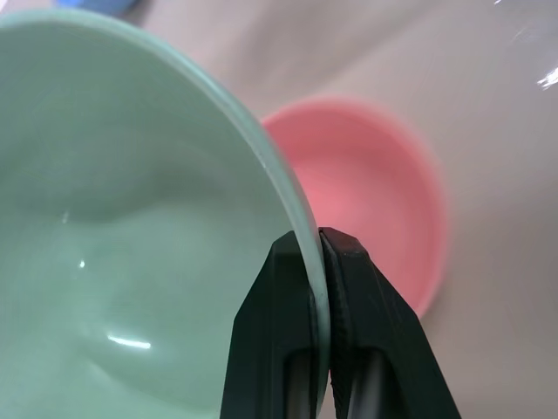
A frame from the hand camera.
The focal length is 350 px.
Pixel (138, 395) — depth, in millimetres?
Estimated at 136 mm.

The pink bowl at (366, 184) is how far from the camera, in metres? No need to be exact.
The camera is 0.22 m from the pink bowl at (366, 184).

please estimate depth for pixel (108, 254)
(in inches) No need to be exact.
Pixel (108, 254) sits about 5 in away.

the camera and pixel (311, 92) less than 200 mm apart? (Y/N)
N

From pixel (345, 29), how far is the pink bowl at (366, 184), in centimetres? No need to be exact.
Somewhere around 12 cm.

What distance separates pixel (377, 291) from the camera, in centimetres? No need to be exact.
It's about 6 cm away.

